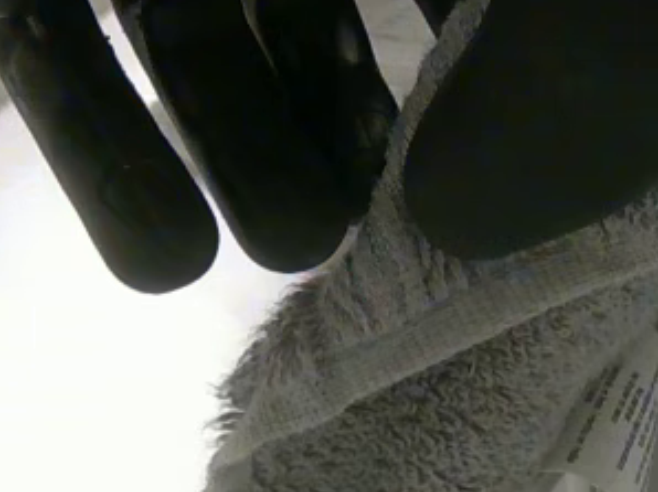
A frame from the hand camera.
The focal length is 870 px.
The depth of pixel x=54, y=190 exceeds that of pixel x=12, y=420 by 0.142 meters.
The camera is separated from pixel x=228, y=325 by 0.294 meters.
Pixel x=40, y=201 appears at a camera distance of 0.490 meters.
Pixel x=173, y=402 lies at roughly 0.285 meters from the camera.
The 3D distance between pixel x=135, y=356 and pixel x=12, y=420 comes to 0.067 meters.
